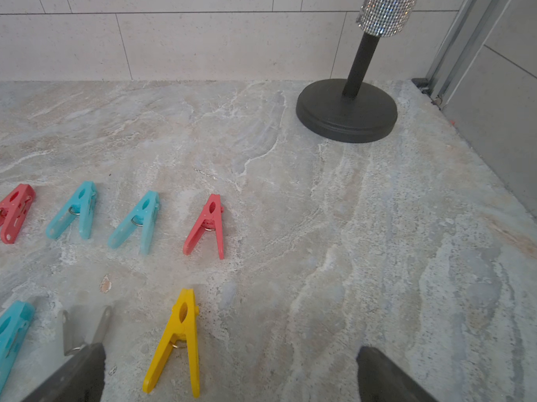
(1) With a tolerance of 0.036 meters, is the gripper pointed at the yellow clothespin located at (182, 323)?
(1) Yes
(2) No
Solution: 2
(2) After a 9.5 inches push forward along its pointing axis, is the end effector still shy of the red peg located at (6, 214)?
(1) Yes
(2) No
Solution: 2
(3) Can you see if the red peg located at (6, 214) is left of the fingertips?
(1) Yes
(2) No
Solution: 1
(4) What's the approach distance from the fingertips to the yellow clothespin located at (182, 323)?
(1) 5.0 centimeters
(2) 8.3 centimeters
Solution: 1
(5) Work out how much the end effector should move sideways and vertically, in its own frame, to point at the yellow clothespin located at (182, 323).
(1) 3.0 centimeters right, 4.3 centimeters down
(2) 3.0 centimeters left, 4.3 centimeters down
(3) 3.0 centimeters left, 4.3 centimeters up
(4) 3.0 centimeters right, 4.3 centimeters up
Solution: 2
